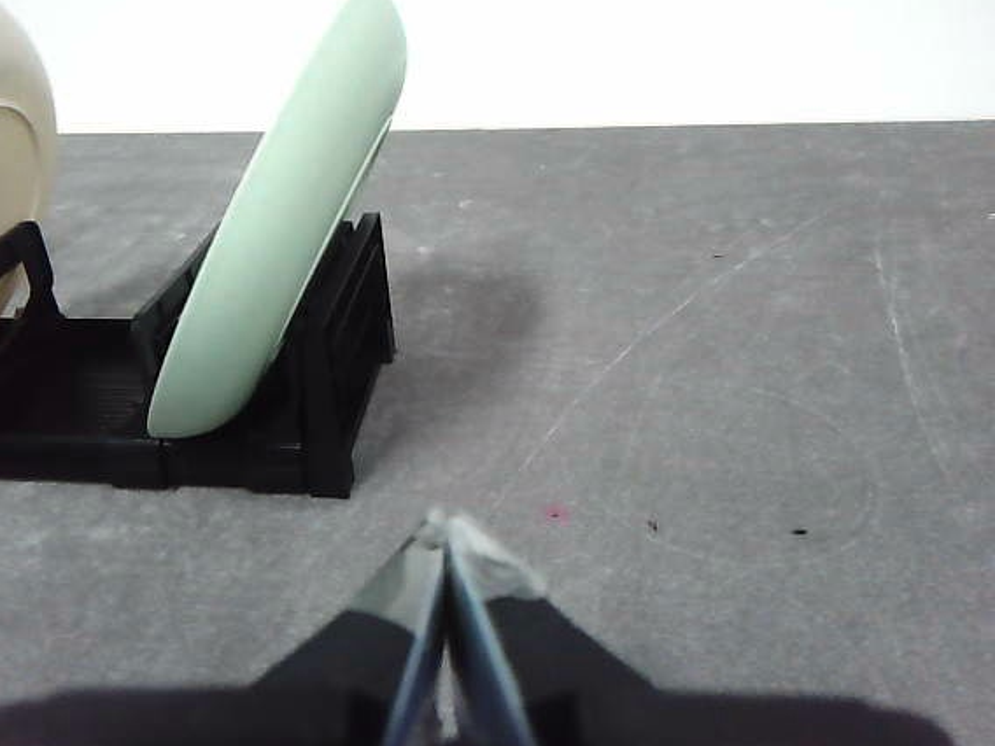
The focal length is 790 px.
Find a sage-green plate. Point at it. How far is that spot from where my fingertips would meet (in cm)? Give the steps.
Where the fingertips would meet: pixel (447, 536), depth ~ 13.4 cm
Sage-green plate: pixel (303, 175), depth ~ 23.7 cm
Forward = object depth - fingertip depth = 23.7 - 13.4 = 10.3 cm
Right of the fingertips ~ -4.3 cm
Down from the fingertips ~ -8.9 cm
Straight-line distance = sqrt(forward**2 + right**2 + down**2) = sqrt(10.3**2 + (-4.3)**2 + (-8.9)**2) = 14.3 cm
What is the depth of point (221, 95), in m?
0.76
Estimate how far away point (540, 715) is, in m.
0.07
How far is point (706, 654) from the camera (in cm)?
25.1
